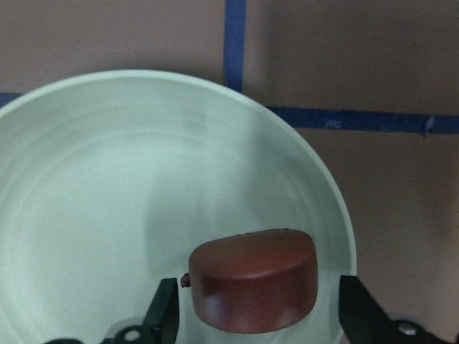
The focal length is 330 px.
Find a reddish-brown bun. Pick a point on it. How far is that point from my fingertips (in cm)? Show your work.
Where the fingertips would meet: at (257, 292), depth ≈ 16.0 cm
Reddish-brown bun: at (254, 280), depth ≈ 13.9 cm
Ahead = object depth - fingertip depth = 13.9 - 16.0 = -2.1 cm
Right of the fingertips ≈ -0.3 cm
Down from the fingertips ≈ -1.2 cm
Total distance = √(ahead² + right² + down²) = √((-2.1)² + (-0.3)² + (-1.2)²) = 2.4 cm
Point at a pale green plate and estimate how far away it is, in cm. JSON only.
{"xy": [107, 179], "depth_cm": 16.0}
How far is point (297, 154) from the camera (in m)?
0.15
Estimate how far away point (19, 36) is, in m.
0.15
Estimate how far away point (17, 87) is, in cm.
15.3
